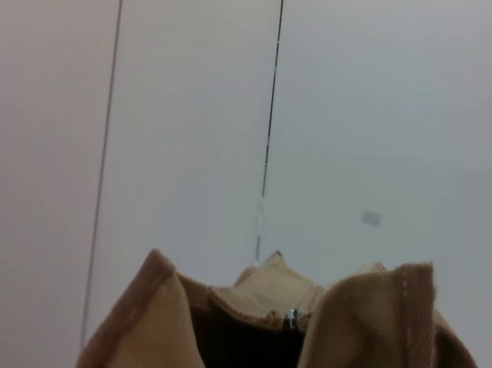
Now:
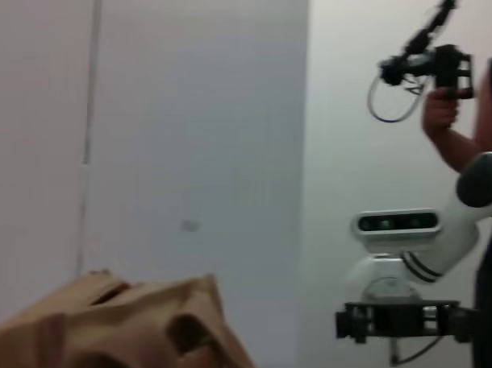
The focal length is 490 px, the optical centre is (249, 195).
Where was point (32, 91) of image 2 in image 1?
[230, 72]
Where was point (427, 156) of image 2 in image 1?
out of view
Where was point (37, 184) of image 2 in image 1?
[228, 162]
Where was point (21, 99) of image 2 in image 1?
[220, 79]
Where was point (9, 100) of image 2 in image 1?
[210, 78]
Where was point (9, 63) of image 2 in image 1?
[213, 42]
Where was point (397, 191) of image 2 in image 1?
out of view
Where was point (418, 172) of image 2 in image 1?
out of view
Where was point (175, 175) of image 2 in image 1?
[361, 163]
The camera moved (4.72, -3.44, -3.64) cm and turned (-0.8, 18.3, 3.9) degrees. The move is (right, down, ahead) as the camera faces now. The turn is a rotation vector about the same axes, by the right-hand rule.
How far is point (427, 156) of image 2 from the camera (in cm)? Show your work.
Match in image 1: out of view, so can't triangulate
Depth by eye ≈ 178.8 cm
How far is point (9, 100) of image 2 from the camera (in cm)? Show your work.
Match in image 1: (210, 78)
Lens distortion: small
With the camera's turn undone = (210, 78) rotated by (0.8, -18.3, -3.9) degrees = (33, 69)
Parallax in y = 69 - 100 = -31 px
Pixels from centre = 69 - 195 = -126 px
Depth = (focal length * move down - pixels from centre * move ahead) / parallax = (490 * (-3.44) - (-126) * (-3.64)) / (-31) = (-1685.6 - 458.64) / (-31) = -2144.24 / (-31) = 69.2 cm
